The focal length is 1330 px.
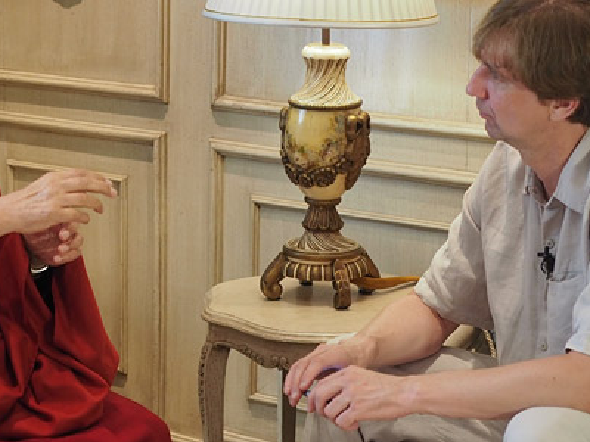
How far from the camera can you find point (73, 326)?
8.52 ft

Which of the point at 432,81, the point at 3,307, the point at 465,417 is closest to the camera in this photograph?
the point at 465,417

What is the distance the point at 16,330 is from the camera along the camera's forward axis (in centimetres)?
249

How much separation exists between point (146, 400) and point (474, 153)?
1207 mm

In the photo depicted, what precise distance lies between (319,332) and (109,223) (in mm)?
1179

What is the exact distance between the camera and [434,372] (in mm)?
2344

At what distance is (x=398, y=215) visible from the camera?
10.3ft

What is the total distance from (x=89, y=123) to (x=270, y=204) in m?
0.59

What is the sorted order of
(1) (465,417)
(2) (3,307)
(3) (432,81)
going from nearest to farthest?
(1) (465,417) → (2) (3,307) → (3) (432,81)

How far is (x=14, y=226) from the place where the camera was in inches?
89.4

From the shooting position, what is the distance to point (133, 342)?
3620 millimetres

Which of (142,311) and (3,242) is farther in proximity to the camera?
(142,311)

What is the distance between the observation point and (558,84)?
2056 mm

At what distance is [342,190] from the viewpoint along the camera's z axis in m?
2.76

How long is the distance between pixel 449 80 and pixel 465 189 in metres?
0.25

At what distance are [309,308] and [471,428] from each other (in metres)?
0.61

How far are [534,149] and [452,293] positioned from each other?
34 centimetres

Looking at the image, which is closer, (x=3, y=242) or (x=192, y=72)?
(x=3, y=242)

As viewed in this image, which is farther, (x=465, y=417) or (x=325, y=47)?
(x=325, y=47)

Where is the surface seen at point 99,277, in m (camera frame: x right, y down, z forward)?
(-0.54, 0.16, 3.64)

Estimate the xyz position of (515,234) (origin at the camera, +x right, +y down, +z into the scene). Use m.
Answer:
(0.37, 0.02, 2.26)

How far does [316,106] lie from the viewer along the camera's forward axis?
2.66m

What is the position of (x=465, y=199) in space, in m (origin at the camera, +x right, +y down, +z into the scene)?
(0.30, -0.04, 2.37)
